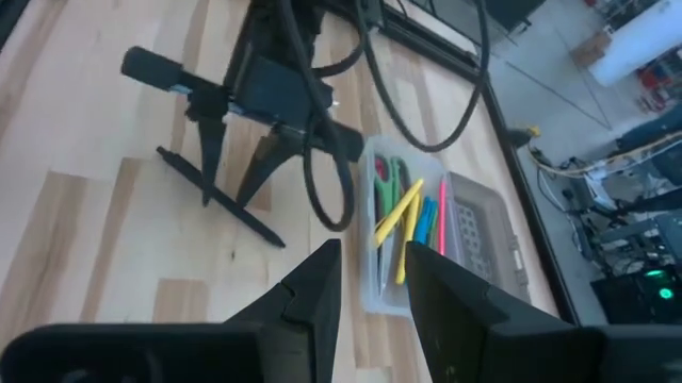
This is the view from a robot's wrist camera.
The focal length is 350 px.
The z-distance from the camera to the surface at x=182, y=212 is 12 inches.
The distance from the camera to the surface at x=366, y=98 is 21 inches.
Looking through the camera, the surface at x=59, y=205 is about 10 inches away.
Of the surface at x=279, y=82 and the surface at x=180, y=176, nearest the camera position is the surface at x=279, y=82.
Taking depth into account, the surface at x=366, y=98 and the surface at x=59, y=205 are 15 inches apart.
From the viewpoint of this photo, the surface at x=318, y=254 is 4 inches away.
